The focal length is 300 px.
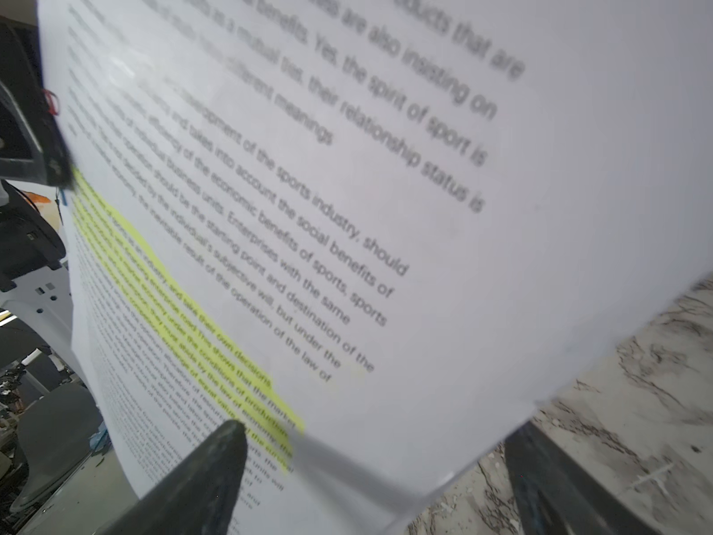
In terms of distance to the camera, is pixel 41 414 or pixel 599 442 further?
pixel 41 414

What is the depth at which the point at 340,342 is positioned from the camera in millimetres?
84

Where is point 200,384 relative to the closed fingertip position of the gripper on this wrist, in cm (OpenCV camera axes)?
(-6.7, -0.6, 2.8)

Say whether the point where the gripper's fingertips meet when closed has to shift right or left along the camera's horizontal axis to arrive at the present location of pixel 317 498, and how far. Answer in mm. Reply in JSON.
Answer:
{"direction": "left", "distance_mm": 18}

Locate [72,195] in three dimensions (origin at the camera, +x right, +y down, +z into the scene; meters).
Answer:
(-0.124, -0.029, 0.135)

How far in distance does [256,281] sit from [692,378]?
31.0cm

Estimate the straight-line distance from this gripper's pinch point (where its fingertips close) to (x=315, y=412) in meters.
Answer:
0.019

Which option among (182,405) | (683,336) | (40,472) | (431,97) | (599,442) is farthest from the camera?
(40,472)

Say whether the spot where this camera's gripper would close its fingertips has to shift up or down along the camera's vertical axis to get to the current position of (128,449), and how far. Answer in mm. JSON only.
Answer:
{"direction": "down", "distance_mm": 49}

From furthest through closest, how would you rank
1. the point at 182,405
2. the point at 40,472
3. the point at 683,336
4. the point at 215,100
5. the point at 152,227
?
the point at 40,472
the point at 683,336
the point at 182,405
the point at 152,227
the point at 215,100

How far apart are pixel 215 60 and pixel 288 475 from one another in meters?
0.124

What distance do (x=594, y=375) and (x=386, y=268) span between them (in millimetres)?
285

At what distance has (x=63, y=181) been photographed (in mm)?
127

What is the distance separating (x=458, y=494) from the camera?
0.235 metres

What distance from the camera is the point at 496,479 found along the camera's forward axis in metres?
0.228

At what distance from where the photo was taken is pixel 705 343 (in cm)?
22.3

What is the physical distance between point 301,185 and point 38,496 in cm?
183.0

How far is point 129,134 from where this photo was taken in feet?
0.324

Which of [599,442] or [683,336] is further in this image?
[683,336]

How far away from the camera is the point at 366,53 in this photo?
0.182 feet

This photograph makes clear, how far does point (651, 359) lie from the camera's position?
237 mm

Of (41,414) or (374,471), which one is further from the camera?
(41,414)

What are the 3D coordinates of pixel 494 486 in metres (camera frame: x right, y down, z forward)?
(0.106, 0.157, 0.226)

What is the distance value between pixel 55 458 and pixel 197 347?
1.799 metres

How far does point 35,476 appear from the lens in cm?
124.5

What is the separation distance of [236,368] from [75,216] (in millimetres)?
105

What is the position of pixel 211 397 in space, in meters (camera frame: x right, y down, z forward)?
(-0.058, 0.048, 0.122)
